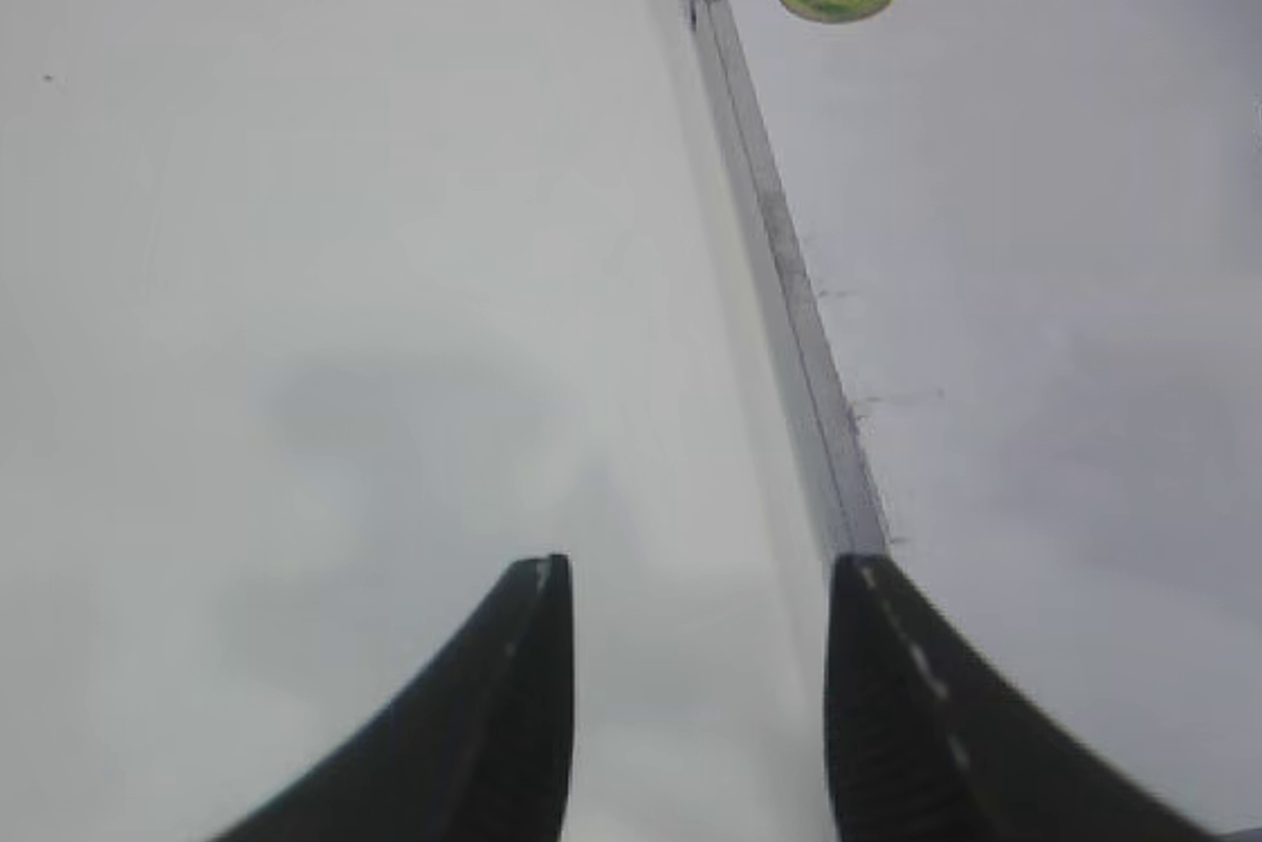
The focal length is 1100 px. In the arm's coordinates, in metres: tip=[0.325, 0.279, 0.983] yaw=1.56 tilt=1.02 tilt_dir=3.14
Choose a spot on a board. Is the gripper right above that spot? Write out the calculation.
Board: at (1074, 196)
Where the gripper would land: below the picture
Gap right in the picture ≈ 0.156 m
Gap up in the picture ≈ 0.285 m
Picture right, in the arm's axes = (cos(yaw), sin(yaw)) = (cos(1.56), sin(1.56)) = (0.011, 1.000)
Picture up, in the arm's axes = (-sin(yaw), cos(yaw)) = (-1.000, 0.011)
Move = gap right × picture right + gap up × picture up = 0.156 × (0.011, 1.000) + 0.285 × (-1.000, 0.011) = (-0.283, 0.159) m
New position = tip + move = (0.325, 0.279) + (-0.283, 0.159) = (0.042, 0.438) m
Length of the move = √((-0.283)² + 0.159²) = 0.325 m
Lined up (within 0.02 m)? 0.325 ≥ 0.02, so no
